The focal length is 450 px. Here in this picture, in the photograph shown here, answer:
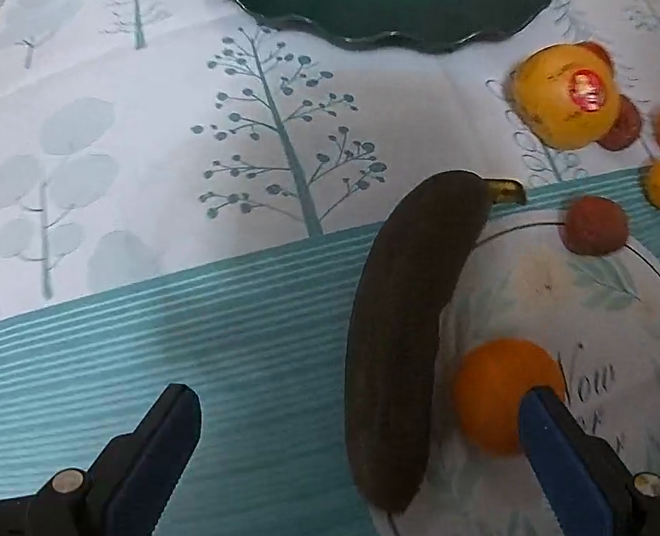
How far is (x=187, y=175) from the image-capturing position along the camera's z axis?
194 millimetres

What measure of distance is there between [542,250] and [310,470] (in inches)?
5.69

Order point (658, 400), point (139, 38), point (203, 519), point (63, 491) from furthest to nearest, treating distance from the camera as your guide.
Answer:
1. point (139, 38)
2. point (658, 400)
3. point (203, 519)
4. point (63, 491)

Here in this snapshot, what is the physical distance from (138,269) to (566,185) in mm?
211

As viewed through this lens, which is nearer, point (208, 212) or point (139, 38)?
point (208, 212)

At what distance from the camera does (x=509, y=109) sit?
0.701ft

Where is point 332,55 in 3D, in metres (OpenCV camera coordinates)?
(0.000, -0.111, 0.215)

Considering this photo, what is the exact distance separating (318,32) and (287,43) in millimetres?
19

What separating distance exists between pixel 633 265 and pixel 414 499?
0.534 ft

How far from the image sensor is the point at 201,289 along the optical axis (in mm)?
182

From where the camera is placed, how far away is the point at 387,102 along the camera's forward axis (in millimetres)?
209

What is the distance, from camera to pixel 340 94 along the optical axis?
0.209 metres

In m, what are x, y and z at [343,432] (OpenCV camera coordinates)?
(0.005, 0.066, 0.171)

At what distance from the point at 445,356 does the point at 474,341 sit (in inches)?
0.58

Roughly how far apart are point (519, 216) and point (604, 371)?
0.287 feet

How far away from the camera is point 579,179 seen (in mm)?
206

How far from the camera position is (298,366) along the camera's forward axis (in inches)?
6.97

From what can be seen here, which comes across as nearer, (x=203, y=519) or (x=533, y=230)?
(x=203, y=519)

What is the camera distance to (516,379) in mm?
146

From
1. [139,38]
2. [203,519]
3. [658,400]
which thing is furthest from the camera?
[139,38]

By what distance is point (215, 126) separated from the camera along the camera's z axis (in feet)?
0.659

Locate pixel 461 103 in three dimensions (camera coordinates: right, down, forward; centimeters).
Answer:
(6.7, -8.5, 21.2)

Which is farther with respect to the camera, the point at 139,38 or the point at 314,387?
the point at 139,38
